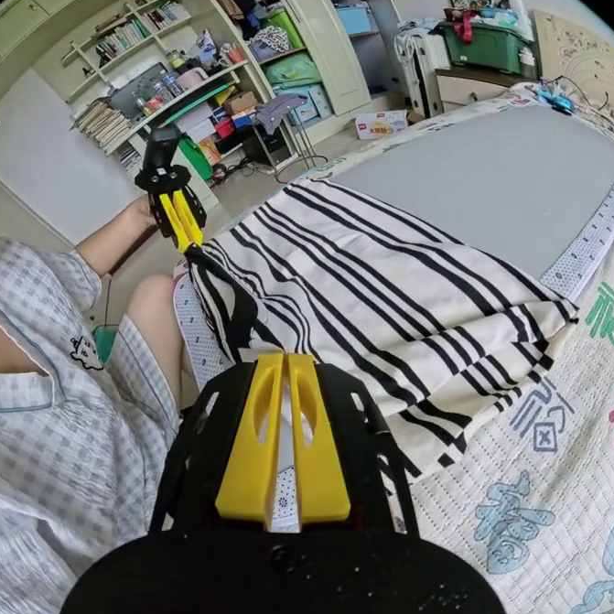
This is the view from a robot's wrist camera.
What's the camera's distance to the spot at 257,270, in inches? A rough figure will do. 21 in.
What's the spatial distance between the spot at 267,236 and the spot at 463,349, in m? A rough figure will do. 0.48 m.
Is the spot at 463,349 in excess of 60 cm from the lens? Nope.
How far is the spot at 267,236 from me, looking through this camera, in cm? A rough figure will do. 61 cm.
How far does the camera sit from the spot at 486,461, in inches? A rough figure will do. 9 in.
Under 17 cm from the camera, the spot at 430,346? Nope.
